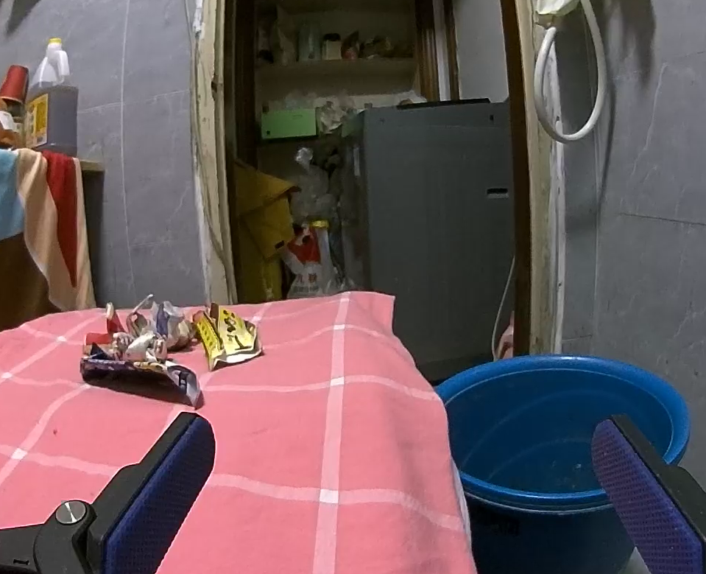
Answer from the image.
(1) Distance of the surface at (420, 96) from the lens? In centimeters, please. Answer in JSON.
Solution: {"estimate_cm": 203.4}
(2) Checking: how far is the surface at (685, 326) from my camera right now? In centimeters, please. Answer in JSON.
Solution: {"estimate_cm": 64.4}
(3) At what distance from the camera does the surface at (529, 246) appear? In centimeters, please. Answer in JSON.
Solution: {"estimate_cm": 98.6}
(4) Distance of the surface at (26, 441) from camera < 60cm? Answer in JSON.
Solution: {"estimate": true}
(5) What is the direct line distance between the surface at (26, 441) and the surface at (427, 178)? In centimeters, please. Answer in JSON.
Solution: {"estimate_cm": 117.2}
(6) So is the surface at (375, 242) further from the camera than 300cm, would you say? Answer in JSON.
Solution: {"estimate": false}
